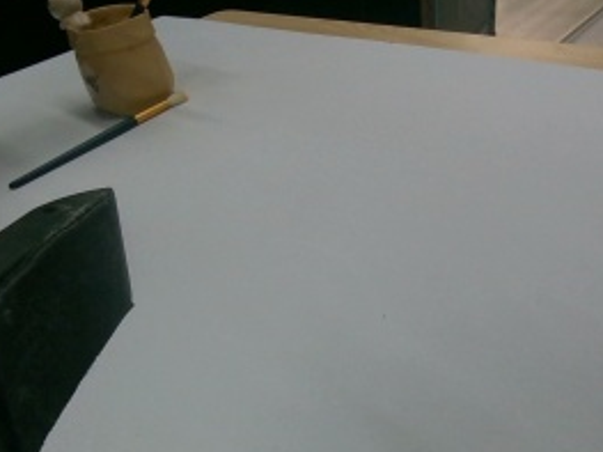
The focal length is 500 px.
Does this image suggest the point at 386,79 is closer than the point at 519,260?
No

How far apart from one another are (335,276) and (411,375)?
0.220 ft

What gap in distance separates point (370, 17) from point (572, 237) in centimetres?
145.8

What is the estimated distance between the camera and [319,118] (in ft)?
1.26

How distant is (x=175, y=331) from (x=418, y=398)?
0.378ft

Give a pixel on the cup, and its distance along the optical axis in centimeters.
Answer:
(122, 56), 42.2 centimeters

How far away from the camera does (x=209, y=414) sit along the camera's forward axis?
19.6 cm

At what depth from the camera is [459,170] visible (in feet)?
0.96

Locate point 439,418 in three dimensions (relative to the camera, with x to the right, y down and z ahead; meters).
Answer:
(0.049, 0.069, 0.174)

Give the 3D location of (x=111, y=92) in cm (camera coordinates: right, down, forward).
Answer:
(-16.1, -11.3, 43.8)

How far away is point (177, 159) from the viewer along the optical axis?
14.58 inches

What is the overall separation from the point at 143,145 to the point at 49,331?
34.6cm

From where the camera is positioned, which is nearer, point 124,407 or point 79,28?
point 124,407

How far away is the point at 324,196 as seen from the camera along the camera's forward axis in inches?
11.72

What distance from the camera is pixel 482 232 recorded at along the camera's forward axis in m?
0.24

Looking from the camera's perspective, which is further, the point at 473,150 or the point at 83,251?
the point at 473,150

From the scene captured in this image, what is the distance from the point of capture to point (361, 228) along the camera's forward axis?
26.7 cm

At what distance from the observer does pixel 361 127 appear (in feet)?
1.18
